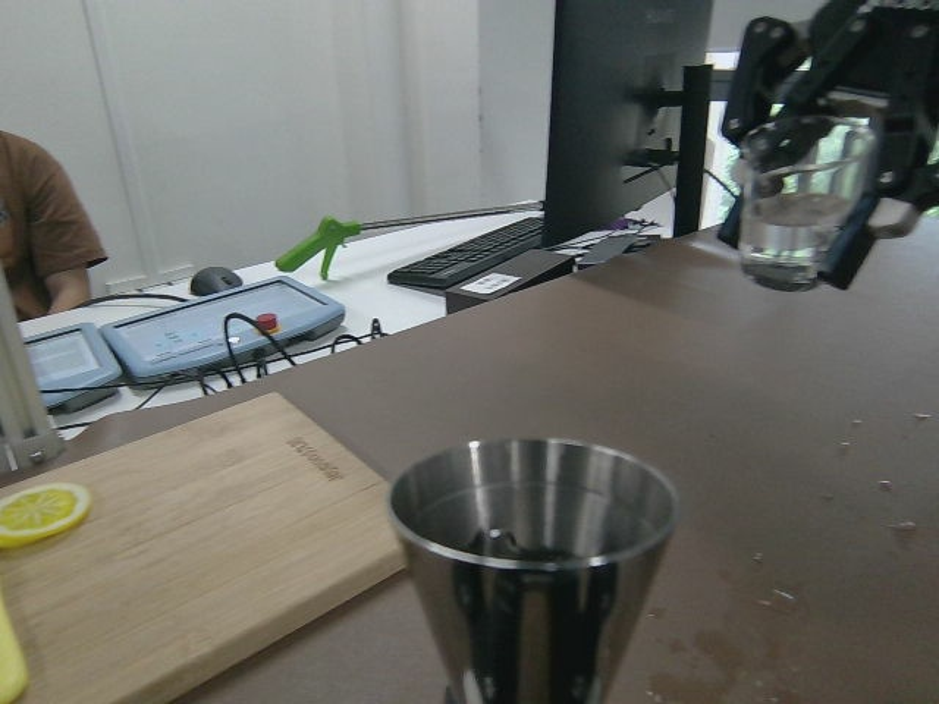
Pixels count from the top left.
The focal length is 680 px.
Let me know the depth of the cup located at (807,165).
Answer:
approx. 28.1 cm
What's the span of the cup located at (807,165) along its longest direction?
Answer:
approx. 7.1 cm
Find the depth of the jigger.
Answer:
approx. 15.0 cm
